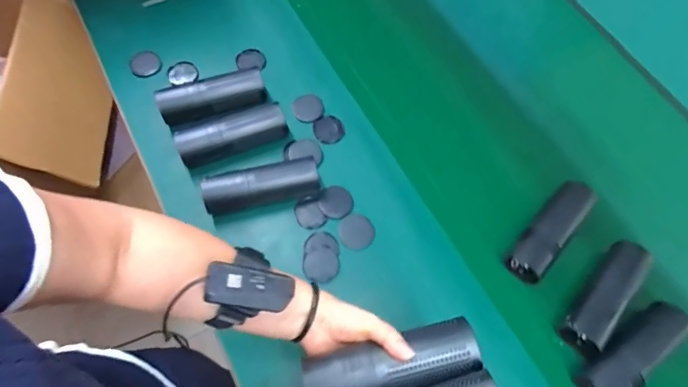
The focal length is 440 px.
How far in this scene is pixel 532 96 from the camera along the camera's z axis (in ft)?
5.23

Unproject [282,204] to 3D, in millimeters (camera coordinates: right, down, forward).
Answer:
(-91, 17, 648)

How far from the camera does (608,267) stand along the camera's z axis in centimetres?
60.4

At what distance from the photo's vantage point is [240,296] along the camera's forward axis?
0.35 metres

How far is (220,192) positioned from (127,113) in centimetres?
65.2

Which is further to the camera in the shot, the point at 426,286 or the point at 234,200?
the point at 426,286

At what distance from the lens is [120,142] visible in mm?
1037

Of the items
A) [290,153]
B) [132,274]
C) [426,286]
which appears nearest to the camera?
[132,274]

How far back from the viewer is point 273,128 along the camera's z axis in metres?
0.67

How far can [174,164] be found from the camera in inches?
45.95

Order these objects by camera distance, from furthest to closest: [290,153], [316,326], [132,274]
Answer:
[290,153] > [316,326] > [132,274]

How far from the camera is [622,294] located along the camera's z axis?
57.7cm

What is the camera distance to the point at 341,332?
42.7cm

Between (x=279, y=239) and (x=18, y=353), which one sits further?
(x=279, y=239)

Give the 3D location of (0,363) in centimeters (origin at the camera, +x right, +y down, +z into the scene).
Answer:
(-14.0, 6.9, 17.9)

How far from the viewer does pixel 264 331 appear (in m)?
0.42

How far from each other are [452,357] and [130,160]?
3.020 ft

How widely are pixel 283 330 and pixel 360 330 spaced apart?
7.4 cm

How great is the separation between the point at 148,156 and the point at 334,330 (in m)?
0.91

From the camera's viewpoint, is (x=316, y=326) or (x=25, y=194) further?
(x=316, y=326)

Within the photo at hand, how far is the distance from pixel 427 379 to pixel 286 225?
31.4 centimetres

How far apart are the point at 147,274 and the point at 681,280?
5.775 feet

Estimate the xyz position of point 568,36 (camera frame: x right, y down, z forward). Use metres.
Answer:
(0.731, -0.509, 1.423)
